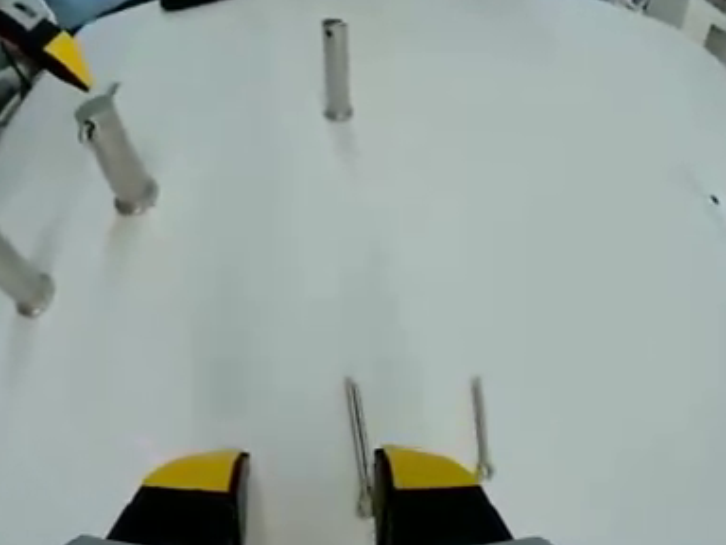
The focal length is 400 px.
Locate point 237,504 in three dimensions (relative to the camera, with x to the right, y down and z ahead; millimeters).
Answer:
(-29, 57, 83)

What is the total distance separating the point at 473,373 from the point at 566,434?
0.048 metres

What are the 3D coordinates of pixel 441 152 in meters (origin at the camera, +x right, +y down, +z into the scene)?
(0.046, -0.067, 0.218)

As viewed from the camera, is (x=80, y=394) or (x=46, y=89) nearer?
(x=80, y=394)

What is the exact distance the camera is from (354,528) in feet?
0.379

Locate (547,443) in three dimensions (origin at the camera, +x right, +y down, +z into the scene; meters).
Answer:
(0.074, 0.065, 0.134)

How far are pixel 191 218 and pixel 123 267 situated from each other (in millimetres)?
42

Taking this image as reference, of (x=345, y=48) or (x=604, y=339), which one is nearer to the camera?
(x=604, y=339)

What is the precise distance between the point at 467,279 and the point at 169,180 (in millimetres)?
164

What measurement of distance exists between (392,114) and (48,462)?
0.262m

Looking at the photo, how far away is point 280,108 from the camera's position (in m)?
0.237

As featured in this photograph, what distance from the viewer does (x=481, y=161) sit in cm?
21.6

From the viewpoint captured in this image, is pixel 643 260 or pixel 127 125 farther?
pixel 127 125

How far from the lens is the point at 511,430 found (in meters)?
0.137

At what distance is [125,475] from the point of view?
0.116 metres

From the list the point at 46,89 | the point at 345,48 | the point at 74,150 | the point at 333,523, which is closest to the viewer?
the point at 333,523

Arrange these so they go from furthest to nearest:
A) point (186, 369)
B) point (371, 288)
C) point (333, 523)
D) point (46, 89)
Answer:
1. point (46, 89)
2. point (371, 288)
3. point (186, 369)
4. point (333, 523)

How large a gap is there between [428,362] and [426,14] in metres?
0.359

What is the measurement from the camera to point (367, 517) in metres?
0.118

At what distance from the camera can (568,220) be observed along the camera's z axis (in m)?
0.196

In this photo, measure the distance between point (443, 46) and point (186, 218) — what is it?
0.850 feet

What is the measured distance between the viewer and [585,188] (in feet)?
0.695

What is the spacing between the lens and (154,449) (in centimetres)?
12.4
